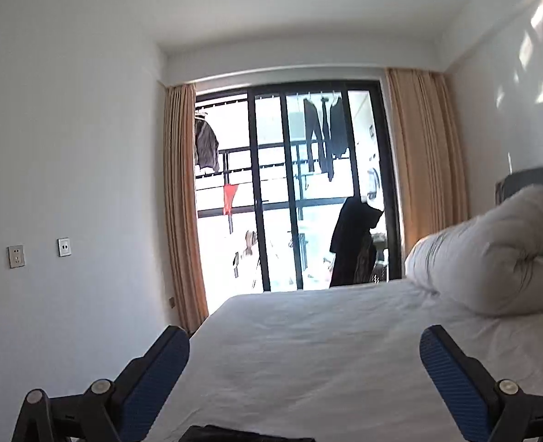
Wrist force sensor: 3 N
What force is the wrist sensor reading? 3 N
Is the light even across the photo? No, the area beyond the glass is very bright while much of the room is dim.
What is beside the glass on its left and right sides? A tan curtain hangs on each side of the glass.
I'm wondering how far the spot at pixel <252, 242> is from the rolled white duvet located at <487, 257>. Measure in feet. 8.5 feet.
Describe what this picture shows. A bedroom with a white-covered bed, a bundle of white bedding on the right, and tall glass doors with clothes hanging beyond them, seen past the gripper's two fingers.
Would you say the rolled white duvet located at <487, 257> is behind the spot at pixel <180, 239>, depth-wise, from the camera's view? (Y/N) N.
